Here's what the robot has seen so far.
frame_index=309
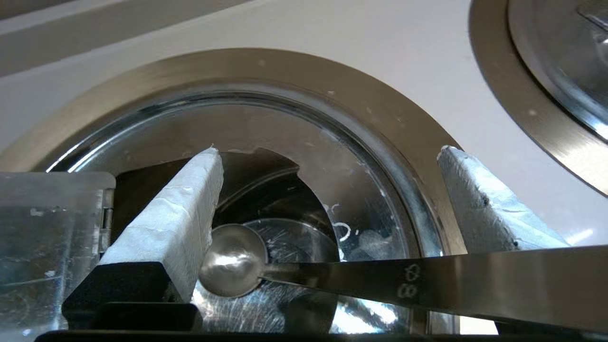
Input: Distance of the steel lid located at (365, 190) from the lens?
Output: Approx. 0.168 metres.
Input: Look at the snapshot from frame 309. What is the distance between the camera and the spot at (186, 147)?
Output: Approx. 0.187 metres.
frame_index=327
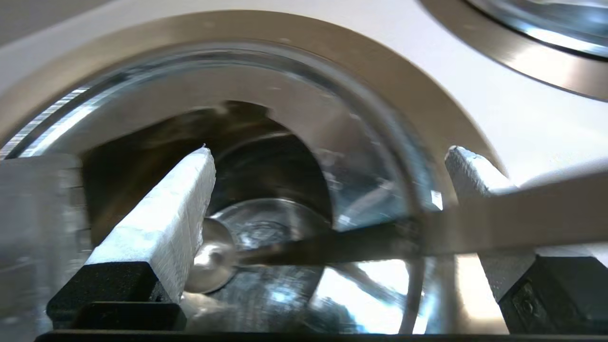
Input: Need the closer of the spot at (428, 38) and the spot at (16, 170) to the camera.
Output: The spot at (16, 170).
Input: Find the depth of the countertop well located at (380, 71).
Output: Approx. 0.189 metres.
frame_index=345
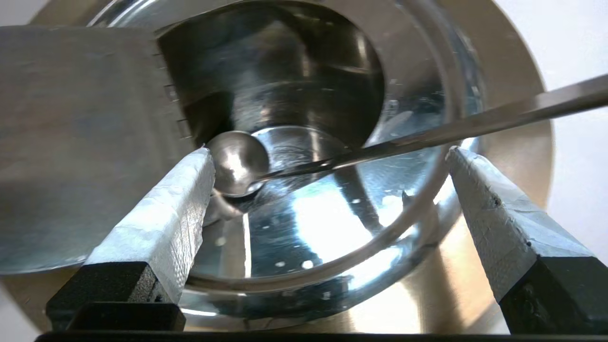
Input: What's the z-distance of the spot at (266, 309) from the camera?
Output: Approx. 0.126 metres.
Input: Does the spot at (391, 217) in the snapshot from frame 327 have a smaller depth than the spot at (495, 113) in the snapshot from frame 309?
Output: Yes.
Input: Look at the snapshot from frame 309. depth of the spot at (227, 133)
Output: Approx. 0.190 metres.
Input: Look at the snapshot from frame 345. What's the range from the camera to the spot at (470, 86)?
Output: Approx. 0.178 metres.
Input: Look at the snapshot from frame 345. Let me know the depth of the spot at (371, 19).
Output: Approx. 0.193 metres.
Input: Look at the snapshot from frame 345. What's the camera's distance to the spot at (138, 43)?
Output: Approx. 0.176 metres.
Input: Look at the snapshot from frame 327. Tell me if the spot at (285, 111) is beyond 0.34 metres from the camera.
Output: No.
